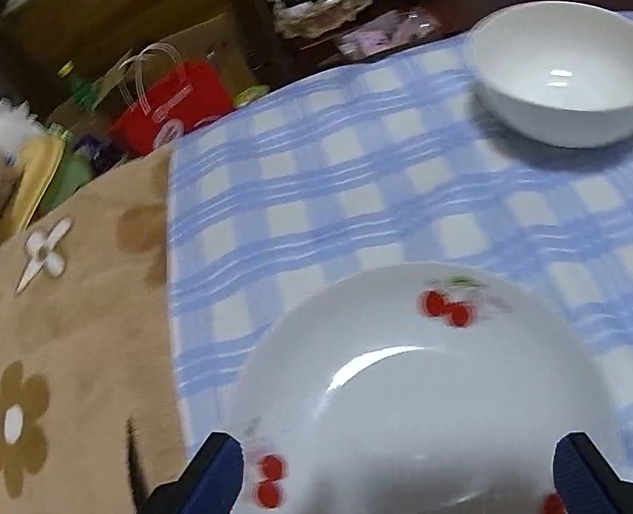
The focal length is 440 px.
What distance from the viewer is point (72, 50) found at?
1094mm

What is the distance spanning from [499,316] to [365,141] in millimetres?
174

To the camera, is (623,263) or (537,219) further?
(537,219)

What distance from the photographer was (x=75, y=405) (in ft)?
0.943

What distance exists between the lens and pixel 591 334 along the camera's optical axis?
0.188 meters

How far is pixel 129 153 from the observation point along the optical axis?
2.686 ft

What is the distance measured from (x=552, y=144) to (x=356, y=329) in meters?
0.172

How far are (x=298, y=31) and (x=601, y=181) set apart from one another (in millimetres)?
1031

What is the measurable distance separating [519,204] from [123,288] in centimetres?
28.7

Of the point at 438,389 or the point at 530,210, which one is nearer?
the point at 438,389

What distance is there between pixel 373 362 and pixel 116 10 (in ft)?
4.255

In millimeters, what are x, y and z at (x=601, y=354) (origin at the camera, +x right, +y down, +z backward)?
(139, 45, -181)

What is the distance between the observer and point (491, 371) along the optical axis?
0.674ft

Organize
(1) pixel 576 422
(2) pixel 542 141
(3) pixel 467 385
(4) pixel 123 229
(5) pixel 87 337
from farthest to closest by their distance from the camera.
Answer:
(4) pixel 123 229
(5) pixel 87 337
(2) pixel 542 141
(3) pixel 467 385
(1) pixel 576 422

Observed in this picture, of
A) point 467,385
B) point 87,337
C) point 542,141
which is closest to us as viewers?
point 467,385

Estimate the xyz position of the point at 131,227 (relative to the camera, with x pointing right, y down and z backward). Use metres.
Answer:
(-0.159, -0.028, -0.355)

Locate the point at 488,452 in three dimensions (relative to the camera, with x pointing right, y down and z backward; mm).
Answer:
(80, 93, -186)

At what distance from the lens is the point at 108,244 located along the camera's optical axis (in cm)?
35.9

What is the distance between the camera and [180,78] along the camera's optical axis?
0.824 metres

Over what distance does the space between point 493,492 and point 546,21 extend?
323 mm

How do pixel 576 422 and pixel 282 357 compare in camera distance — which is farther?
pixel 282 357

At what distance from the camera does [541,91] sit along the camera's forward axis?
0.284m

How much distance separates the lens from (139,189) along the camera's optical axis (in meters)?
0.380
